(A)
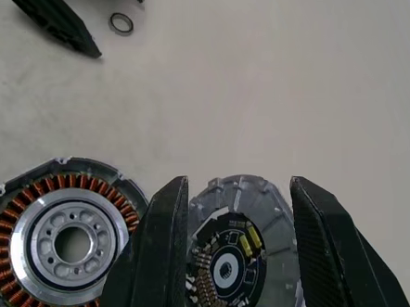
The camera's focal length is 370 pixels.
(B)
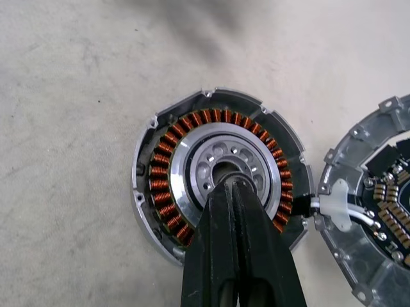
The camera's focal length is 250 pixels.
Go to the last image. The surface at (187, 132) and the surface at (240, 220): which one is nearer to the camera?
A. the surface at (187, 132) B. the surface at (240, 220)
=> B
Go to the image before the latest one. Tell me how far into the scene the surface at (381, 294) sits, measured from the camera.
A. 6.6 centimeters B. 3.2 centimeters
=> A
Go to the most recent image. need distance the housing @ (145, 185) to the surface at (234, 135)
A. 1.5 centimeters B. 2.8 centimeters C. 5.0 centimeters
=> C
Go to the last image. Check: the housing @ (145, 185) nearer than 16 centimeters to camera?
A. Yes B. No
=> A
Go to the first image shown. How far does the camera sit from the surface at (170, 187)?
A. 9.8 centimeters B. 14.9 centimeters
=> A
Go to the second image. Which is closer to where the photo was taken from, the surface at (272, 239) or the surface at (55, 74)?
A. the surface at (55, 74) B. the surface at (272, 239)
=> B
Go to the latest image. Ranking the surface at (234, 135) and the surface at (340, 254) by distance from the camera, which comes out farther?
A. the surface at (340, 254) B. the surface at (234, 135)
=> B
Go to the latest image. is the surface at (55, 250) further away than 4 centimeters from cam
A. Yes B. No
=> A
